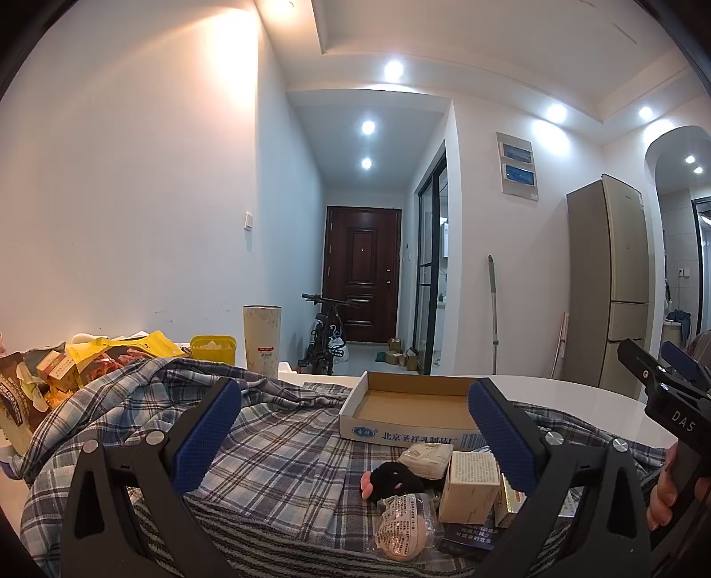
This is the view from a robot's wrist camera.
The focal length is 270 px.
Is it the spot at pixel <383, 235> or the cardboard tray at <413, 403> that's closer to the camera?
cardboard tray at <413, 403>
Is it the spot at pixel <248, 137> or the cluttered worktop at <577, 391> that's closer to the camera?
cluttered worktop at <577, 391>
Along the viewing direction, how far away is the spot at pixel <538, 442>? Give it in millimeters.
61
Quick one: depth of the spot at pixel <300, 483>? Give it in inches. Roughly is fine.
10
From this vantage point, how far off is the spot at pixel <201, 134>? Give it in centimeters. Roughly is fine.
79
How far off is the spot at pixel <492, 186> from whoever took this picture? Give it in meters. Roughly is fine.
1.57
